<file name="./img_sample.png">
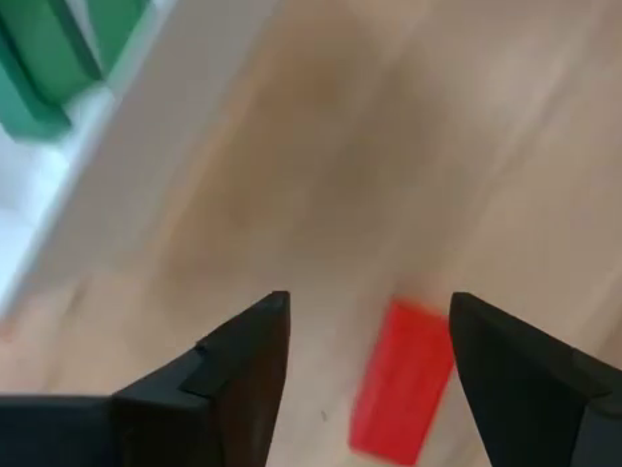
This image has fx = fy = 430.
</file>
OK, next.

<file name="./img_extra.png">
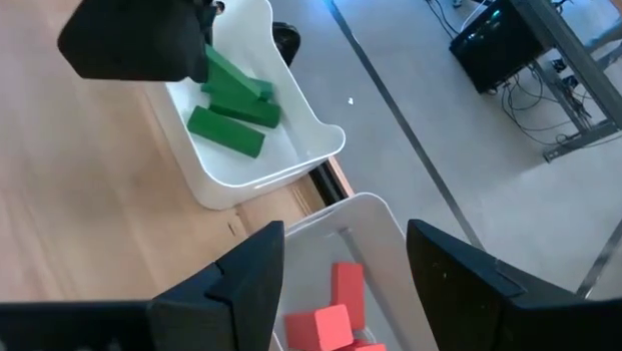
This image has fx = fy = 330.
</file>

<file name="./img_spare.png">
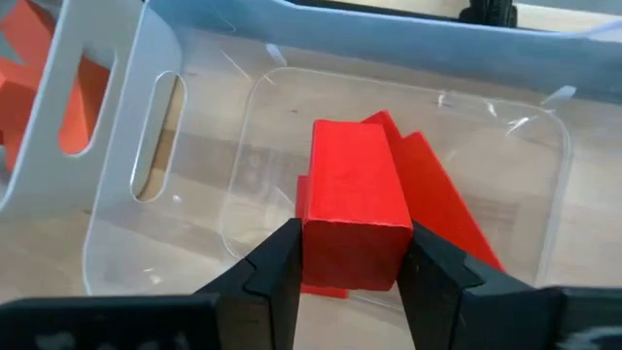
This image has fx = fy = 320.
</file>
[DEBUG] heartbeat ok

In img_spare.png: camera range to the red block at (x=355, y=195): 3.5 inches.
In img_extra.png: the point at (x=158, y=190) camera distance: 11.6 inches.
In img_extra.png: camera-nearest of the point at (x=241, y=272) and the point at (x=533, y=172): The point at (x=241, y=272).
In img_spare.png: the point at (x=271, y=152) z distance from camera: 7.7 inches.
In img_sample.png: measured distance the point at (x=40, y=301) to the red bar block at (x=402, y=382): 7.1 inches.
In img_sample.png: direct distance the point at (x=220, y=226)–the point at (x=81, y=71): 3.4 inches.
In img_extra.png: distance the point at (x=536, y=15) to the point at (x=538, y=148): 38.0 inches.
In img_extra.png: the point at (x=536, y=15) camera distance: 81.0 inches.
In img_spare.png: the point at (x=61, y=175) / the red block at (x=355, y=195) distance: 5.6 inches.
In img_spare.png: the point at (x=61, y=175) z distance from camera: 5.8 inches.
